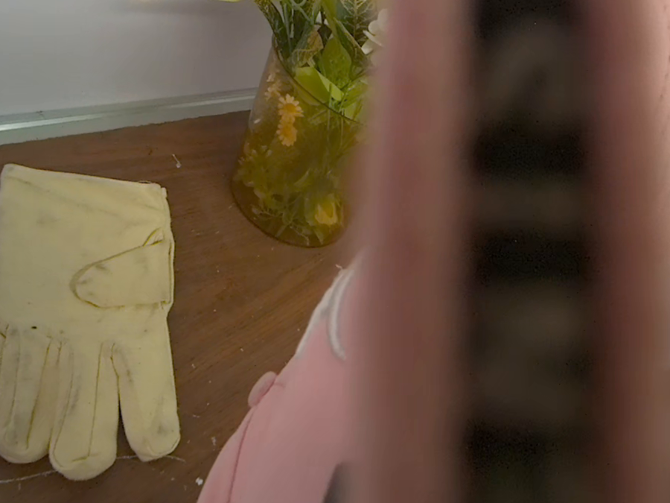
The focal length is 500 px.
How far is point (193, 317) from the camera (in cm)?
42.2
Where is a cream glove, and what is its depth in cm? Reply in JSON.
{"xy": [61, 357], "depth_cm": 34.3}
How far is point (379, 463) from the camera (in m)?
0.061
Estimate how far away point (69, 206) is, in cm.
42.3
